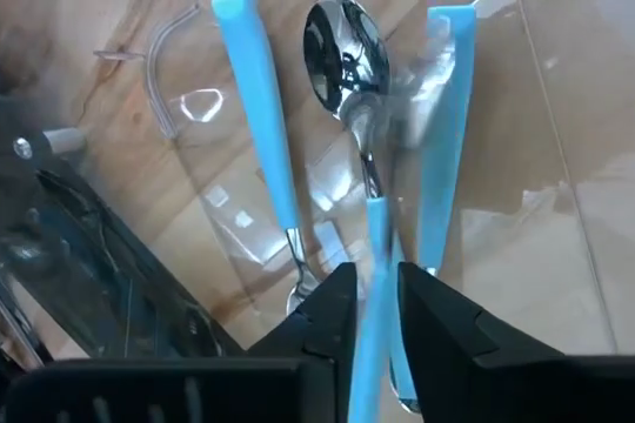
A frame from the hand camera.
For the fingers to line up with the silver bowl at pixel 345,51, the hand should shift 10 mm to the left.
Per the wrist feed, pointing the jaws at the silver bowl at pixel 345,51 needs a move up.
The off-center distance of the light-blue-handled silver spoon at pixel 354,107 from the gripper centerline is 7 mm to the left.
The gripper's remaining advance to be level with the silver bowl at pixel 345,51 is 36 mm.
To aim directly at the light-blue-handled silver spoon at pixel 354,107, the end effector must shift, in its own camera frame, up.
